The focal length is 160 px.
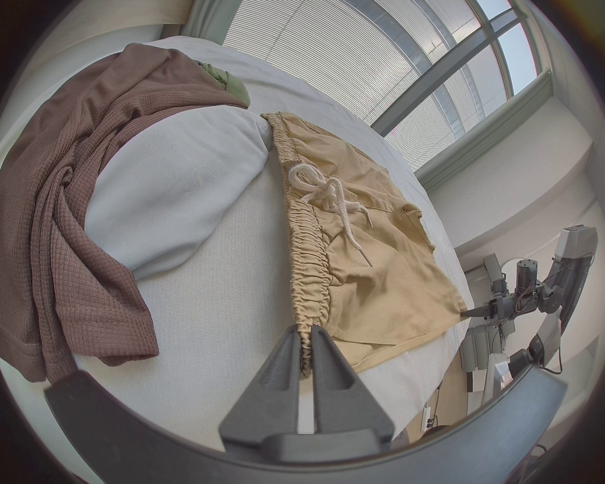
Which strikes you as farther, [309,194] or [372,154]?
[372,154]

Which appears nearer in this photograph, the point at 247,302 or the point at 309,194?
the point at 247,302

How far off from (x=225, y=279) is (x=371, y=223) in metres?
0.207

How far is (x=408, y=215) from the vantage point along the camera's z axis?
0.307 m

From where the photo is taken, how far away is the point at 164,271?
0.090 meters

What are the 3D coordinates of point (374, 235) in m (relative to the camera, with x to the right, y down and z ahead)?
(0.110, -0.010, 0.235)

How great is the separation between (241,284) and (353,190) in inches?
8.35

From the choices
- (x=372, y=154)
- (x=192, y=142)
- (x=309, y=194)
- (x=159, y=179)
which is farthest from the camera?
(x=372, y=154)

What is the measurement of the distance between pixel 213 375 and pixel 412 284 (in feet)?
0.996

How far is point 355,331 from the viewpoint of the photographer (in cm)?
15.2

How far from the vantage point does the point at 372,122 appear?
1.144 m

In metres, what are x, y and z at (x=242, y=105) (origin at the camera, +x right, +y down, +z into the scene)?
(-0.087, -0.202, 0.187)

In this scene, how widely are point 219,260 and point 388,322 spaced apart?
7.99 inches

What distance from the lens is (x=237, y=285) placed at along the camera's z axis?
0.382 feet

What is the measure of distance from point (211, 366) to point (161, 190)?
0.121m

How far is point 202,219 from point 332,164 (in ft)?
0.664

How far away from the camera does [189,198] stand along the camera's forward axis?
10.5cm

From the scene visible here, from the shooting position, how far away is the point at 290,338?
7.6 centimetres

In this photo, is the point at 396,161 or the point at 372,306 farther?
the point at 396,161

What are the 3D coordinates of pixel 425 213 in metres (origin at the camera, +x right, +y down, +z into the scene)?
(0.553, -0.129, 0.617)

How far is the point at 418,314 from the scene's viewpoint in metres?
0.219

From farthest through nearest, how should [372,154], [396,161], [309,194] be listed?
[396,161] > [372,154] > [309,194]

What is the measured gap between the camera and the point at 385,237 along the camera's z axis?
0.252 metres
